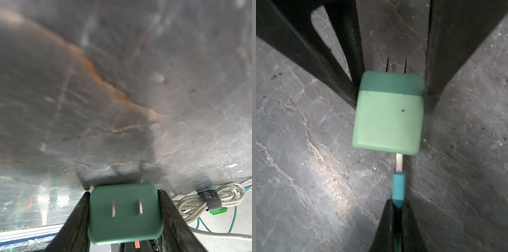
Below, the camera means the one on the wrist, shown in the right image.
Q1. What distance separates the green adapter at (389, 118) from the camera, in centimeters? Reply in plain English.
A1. Measured from the camera, the green adapter at (389, 118) is 8.2 cm away.

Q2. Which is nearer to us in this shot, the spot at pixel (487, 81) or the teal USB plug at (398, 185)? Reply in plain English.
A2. Of the teal USB plug at (398, 185) and the spot at pixel (487, 81), the one nearer the lens is the teal USB plug at (398, 185).

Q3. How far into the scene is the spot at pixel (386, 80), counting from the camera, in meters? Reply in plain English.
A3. The z-distance from the camera to the spot at pixel (386, 80) is 0.085 m.

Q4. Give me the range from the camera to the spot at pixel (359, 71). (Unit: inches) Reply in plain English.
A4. The camera sees the spot at pixel (359, 71) at a depth of 3.7 in.

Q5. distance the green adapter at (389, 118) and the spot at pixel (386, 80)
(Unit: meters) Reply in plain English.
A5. The Euclidean distance from the green adapter at (389, 118) to the spot at pixel (386, 80) measures 0.022 m.

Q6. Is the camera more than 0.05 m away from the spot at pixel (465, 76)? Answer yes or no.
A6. yes

